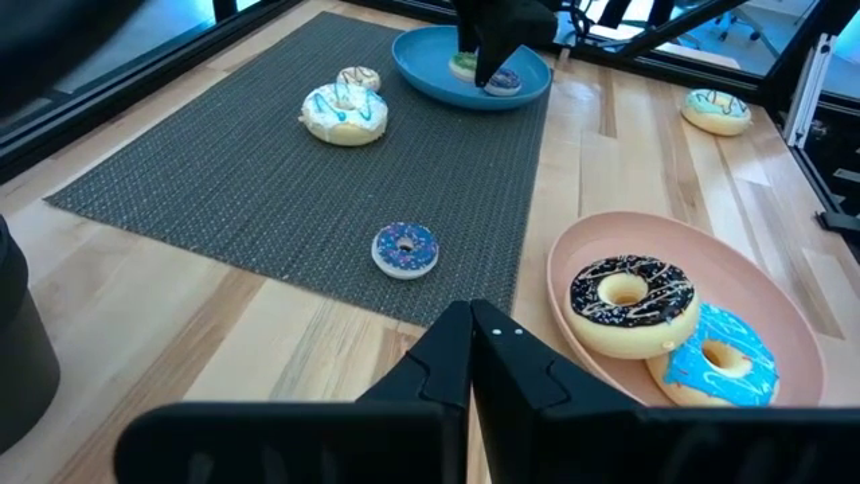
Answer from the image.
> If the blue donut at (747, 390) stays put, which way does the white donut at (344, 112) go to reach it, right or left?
right
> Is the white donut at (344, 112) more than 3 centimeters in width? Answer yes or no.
yes
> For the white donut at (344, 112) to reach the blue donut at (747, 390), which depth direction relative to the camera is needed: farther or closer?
closer
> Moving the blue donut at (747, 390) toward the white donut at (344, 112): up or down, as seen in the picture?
up
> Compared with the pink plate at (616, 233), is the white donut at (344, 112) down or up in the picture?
up
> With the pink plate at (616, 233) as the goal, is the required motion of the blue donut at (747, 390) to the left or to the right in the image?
left
